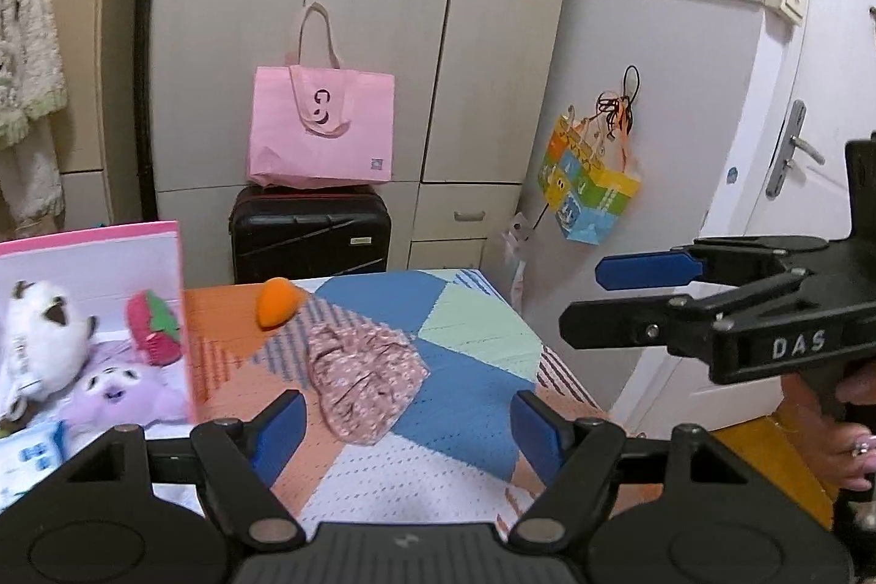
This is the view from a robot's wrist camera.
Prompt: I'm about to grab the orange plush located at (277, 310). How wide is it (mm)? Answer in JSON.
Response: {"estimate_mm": 51}

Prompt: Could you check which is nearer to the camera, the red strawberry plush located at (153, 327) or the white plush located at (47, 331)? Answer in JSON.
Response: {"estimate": "white plush"}

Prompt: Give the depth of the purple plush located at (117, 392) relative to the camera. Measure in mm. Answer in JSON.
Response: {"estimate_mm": 270}

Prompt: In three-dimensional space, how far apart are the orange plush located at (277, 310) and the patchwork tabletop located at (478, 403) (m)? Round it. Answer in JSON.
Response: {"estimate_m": 0.20}

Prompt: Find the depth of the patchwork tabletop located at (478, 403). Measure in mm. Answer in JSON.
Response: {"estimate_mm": 373}

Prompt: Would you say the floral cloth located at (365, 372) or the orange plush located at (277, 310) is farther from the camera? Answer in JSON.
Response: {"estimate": "orange plush"}

